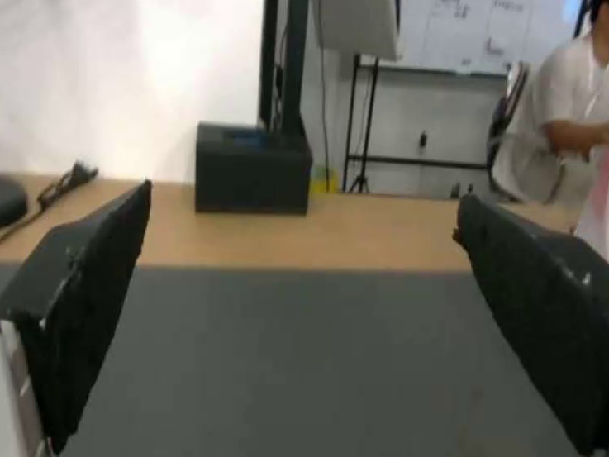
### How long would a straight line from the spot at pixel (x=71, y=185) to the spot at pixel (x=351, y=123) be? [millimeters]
around 2377 millimeters

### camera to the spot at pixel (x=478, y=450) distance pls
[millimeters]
around 381 millimeters

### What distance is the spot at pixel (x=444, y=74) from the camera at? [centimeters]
around 294.9 centimeters

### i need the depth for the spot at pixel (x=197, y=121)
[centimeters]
around 76.0 centimeters

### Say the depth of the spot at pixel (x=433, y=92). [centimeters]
around 308.5 centimeters

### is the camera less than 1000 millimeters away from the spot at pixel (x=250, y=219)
yes

